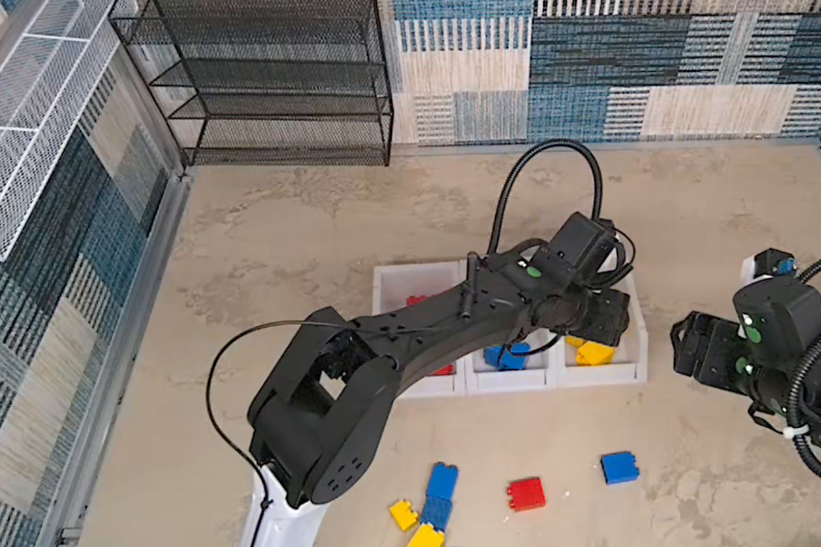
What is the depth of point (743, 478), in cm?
86.8
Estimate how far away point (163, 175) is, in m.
1.25
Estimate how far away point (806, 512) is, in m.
0.84
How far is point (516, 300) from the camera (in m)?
0.64
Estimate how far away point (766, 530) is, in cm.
82.9
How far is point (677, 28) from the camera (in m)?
1.09
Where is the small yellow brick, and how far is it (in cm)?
(403, 515), 83.1 cm
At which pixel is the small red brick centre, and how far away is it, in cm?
(522, 494), 85.0 cm
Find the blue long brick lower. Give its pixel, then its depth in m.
(443, 478), 0.863 m
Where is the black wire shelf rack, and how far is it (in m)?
(242, 61), 1.116 m
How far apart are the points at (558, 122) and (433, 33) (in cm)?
28.6
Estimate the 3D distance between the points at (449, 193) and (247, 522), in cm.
66.0
